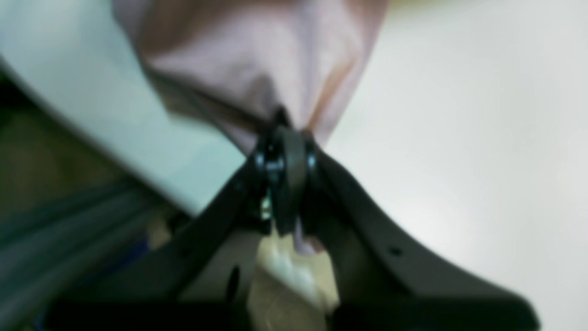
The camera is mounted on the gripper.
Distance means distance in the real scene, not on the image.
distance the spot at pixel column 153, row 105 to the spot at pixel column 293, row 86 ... 6.7 cm.
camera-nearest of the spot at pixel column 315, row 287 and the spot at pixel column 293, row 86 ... The spot at pixel column 293, row 86.
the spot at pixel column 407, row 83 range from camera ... 12.1 cm.
